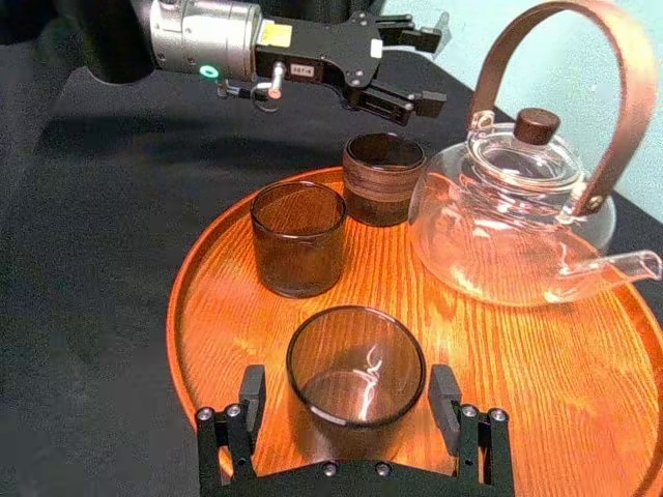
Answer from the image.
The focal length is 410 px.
Query: please estimate depth for the spot at pixel (253, 35)
Result: about 12.3 inches
Query: How far from the camera would you say the spot at pixel (644, 331) is?
Result: about 11.0 inches
Query: Q: distance between the spot at pixel (646, 88) and the spot at pixel (376, 358)?
Result: about 7.7 inches
